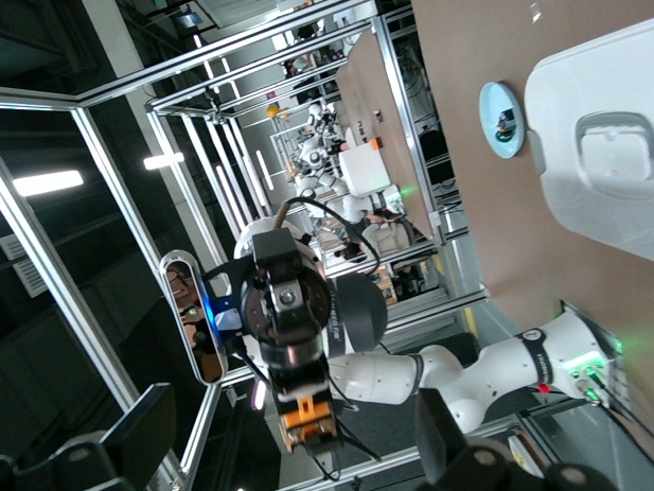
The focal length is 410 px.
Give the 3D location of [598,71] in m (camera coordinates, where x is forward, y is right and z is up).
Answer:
(0.429, 0.286, 0.183)

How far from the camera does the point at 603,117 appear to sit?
1.461 feet

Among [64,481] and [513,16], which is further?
[513,16]

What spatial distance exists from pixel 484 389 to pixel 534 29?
738mm

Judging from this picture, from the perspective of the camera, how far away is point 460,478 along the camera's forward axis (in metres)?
0.10

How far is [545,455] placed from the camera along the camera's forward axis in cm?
165.0

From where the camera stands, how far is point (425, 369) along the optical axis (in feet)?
3.11

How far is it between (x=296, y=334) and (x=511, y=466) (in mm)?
181

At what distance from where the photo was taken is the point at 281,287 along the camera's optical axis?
27.8 centimetres

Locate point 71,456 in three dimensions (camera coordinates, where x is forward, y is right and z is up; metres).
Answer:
(0.102, -0.064, -0.053)

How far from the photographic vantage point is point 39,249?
0.96 metres

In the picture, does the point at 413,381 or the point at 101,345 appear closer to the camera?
the point at 413,381

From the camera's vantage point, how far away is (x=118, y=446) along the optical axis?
0.370 ft

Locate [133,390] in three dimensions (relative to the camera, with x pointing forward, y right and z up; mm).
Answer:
(1131, -540, -404)

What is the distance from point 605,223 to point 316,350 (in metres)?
0.43

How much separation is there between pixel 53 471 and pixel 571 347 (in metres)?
1.03

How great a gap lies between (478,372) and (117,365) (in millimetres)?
925

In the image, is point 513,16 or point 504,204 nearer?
point 513,16

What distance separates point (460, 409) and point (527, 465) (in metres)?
1.19

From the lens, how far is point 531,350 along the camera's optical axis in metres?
0.94

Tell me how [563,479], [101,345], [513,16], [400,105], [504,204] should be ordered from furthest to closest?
[400,105] → [504,204] → [101,345] → [513,16] → [563,479]

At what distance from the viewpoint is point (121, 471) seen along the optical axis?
112 mm

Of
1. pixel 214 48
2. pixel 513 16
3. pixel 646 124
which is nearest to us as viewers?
pixel 646 124
